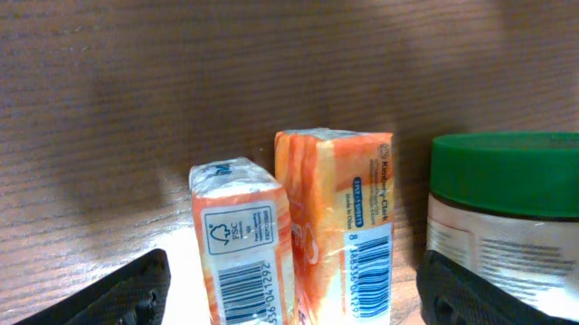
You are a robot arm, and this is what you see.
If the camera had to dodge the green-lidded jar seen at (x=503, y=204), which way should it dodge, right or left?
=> left
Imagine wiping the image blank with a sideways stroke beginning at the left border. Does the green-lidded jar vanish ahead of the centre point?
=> no
